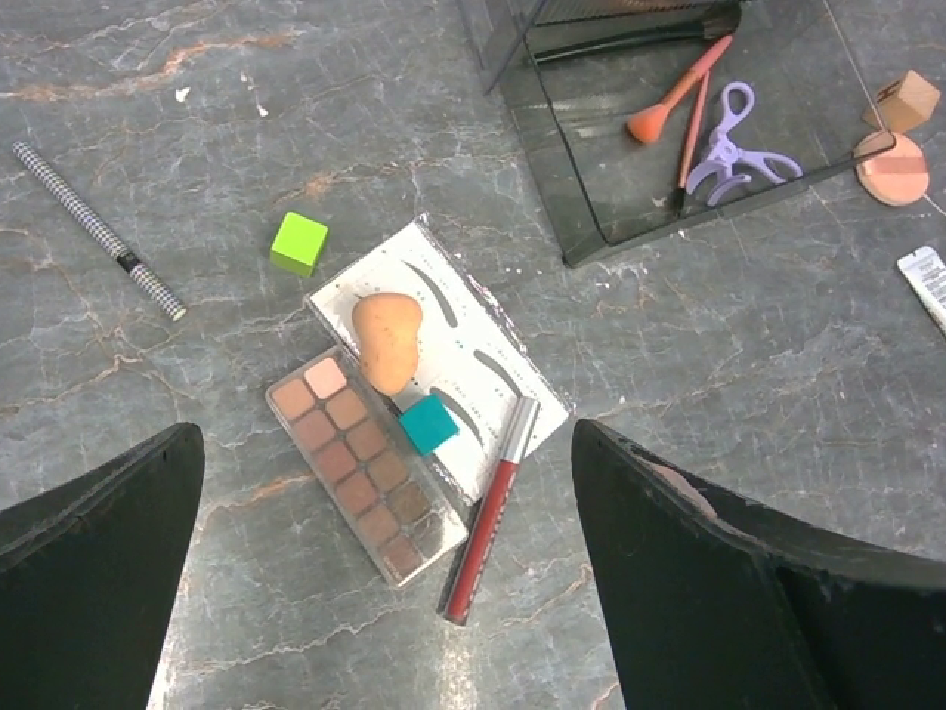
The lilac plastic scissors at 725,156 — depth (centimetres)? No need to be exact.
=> about 42 centimetres
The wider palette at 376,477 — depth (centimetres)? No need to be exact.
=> about 35 centimetres
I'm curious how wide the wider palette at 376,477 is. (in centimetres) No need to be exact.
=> about 5 centimetres
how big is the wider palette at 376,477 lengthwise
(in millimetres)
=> about 129 millimetres
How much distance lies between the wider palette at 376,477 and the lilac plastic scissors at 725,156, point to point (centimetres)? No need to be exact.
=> about 31 centimetres
